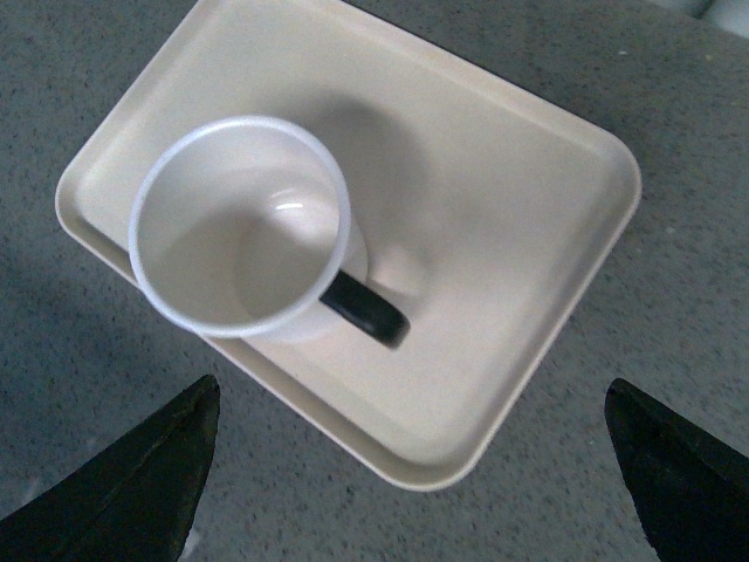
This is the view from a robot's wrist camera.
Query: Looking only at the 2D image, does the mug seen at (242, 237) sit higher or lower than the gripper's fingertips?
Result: higher
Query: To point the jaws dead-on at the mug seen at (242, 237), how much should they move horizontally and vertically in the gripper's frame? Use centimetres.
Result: left: 8.7 cm, down: 4.4 cm
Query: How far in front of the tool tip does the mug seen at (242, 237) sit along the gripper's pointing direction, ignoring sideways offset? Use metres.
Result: ~0.180 m
